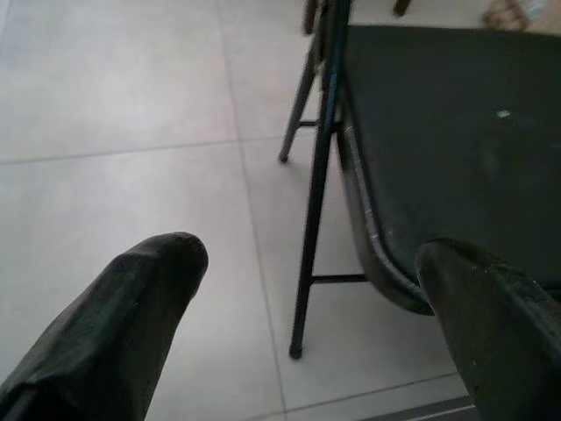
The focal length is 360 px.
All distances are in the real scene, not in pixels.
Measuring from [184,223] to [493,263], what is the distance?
28.10 inches

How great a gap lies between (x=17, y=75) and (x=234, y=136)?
0.53 meters

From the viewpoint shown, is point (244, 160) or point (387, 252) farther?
point (244, 160)

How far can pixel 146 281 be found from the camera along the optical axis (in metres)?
0.07

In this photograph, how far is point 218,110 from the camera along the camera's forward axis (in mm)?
853

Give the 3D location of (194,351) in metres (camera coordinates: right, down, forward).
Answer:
(-0.153, 0.260, 0.635)

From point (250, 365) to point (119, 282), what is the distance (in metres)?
0.64

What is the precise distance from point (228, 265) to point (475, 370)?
0.65 metres

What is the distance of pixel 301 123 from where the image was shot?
0.63 m

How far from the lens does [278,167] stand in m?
0.81

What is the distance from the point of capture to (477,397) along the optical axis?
80 millimetres

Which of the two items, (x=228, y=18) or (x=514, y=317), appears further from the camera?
(x=228, y=18)

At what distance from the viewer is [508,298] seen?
68 mm

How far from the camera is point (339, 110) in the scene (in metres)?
0.39

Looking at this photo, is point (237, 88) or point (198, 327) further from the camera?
point (237, 88)

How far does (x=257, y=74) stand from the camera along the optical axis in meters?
0.90

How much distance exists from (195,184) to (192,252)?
0.70m

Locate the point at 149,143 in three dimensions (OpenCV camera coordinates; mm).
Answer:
(-297, -142, 813)

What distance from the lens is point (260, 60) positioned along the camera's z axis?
916 millimetres

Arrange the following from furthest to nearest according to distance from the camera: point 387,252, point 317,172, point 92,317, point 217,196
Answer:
point 217,196, point 317,172, point 387,252, point 92,317

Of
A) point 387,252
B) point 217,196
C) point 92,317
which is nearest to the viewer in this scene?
point 92,317

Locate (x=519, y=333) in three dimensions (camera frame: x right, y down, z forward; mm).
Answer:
(44, 23, 65)

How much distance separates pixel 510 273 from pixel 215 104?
85.1cm
